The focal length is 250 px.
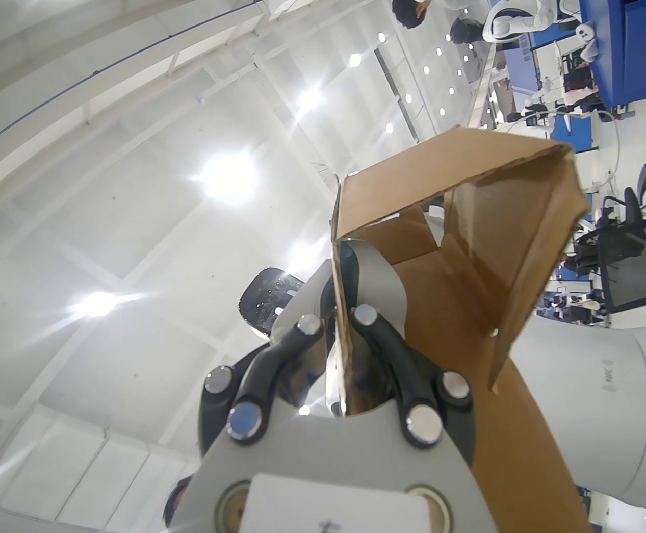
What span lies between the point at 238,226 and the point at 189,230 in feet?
2.379

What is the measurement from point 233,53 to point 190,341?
188.62 inches

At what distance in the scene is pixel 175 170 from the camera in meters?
3.592

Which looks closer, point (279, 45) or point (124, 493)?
point (124, 493)

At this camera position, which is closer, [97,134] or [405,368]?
[405,368]

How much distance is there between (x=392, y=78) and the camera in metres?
5.138

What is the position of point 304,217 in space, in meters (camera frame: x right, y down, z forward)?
(-0.295, -0.914, 4.440)

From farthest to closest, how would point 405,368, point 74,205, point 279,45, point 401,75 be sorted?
point 401,75, point 279,45, point 74,205, point 405,368

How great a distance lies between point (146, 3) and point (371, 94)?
4.171 metres

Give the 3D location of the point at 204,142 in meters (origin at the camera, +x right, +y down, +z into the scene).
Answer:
(-1.874, -1.984, 3.750)

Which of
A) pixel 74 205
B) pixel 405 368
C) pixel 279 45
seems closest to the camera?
pixel 405 368

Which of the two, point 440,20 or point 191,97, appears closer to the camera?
point 191,97

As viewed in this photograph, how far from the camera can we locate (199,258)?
3738 millimetres

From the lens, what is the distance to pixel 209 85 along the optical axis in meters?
3.761

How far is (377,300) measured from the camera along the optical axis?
0.097m

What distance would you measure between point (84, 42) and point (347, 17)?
476.4 centimetres

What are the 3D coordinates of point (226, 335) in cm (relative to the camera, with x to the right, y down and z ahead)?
(-150.8, 108.5, 389.8)

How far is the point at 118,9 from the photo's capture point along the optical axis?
9.525ft

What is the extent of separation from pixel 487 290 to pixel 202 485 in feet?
0.535

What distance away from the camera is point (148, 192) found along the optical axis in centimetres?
345.5

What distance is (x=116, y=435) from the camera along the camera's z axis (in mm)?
3246

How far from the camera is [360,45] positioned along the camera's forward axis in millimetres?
4786

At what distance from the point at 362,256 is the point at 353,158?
17.361 ft
